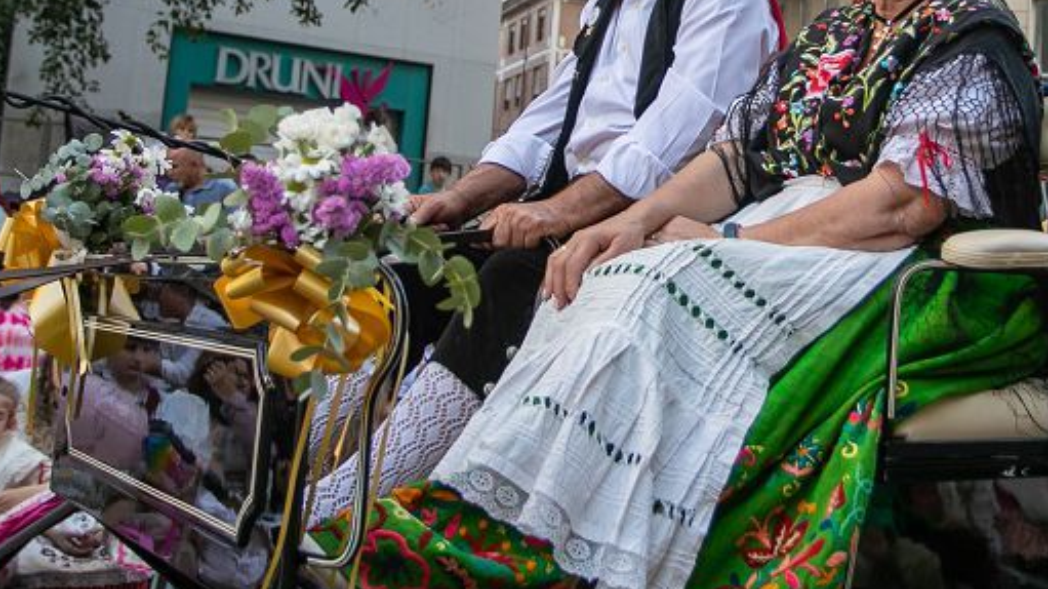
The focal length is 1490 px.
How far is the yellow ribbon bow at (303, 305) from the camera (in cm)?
202.7
